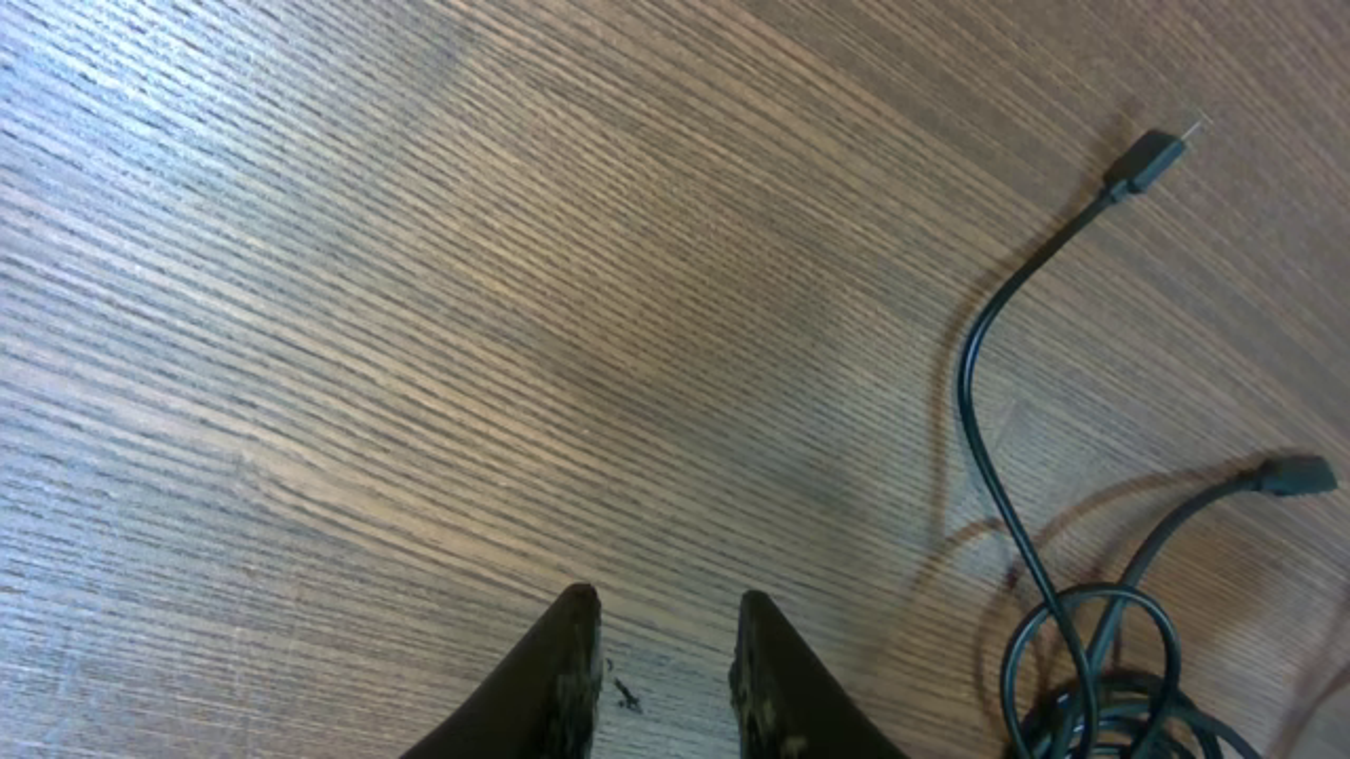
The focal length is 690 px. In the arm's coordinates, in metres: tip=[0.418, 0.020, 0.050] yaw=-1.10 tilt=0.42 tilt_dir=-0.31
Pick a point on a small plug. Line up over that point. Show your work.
Small plug: pixel (1291, 475)
Where the gripper would land: (588, 488)
Error right in the picture: about 0.234 m
Error up in the picture: about -0.017 m
Picture right, in the arm's axes = (cos(yaw), sin(yaw)) = (cos(-1.10), sin(-1.10)) = (0.454, -0.891)
Picture up, in the arm's axes = (-sin(yaw), cos(yaw)) = (0.891, 0.454)
Move = error right * picture right + error up * picture up = 0.234 * (0.454, -0.891) + (-0.017) * (0.891, 0.454) = (0.091, -0.216) m
Target = tip + move = (0.418, 0.020) + (0.091, -0.216) = (0.509, -0.196) m
Length of the move = sqrt(0.091^2 + (-0.216)^2) = 0.234 m
Lined up before moving (within 0.02 m)? 0.234 >= 0.02, so no
